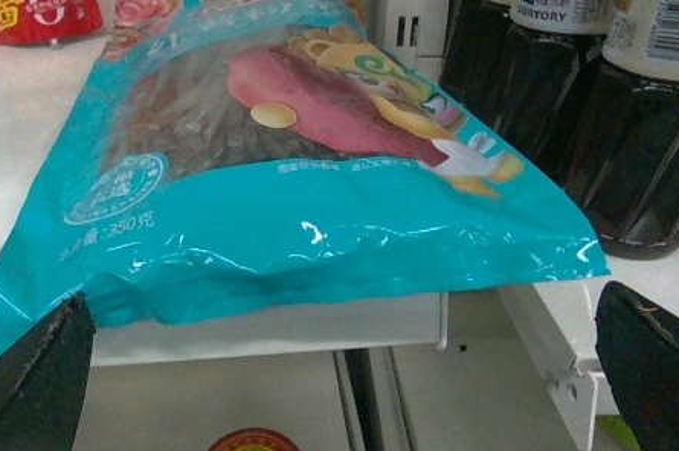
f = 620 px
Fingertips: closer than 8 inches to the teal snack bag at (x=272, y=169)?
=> yes
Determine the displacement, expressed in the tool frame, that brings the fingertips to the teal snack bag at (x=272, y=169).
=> left: 0.5 inches, down: 1.5 inches and forward: 4.8 inches
